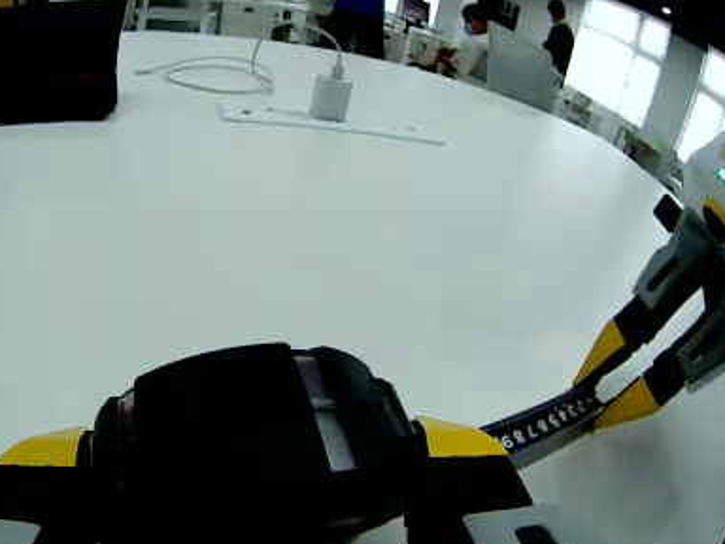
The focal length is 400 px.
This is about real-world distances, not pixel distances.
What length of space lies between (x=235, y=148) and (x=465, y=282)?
231mm

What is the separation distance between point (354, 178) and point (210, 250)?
0.561ft

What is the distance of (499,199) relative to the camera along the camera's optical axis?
43.2 centimetres

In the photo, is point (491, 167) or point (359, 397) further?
point (491, 167)

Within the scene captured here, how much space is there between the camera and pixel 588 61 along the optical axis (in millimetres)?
4664

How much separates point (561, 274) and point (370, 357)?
23.3 cm

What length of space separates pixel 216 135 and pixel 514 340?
31.5cm

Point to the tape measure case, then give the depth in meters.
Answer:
[250, 410], 0.070 meters

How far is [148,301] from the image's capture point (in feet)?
0.60

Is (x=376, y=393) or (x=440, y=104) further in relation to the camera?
(x=440, y=104)

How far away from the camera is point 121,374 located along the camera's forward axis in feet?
0.48

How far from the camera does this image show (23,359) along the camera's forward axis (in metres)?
0.13

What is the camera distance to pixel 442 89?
2.942ft

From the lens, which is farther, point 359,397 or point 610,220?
point 610,220

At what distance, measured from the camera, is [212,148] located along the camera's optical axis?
327mm

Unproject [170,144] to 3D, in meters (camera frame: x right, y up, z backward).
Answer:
(-0.167, 0.113, -0.313)

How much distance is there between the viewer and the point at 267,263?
234 millimetres

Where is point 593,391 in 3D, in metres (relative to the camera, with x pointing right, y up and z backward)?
(0.151, -0.077, -0.218)
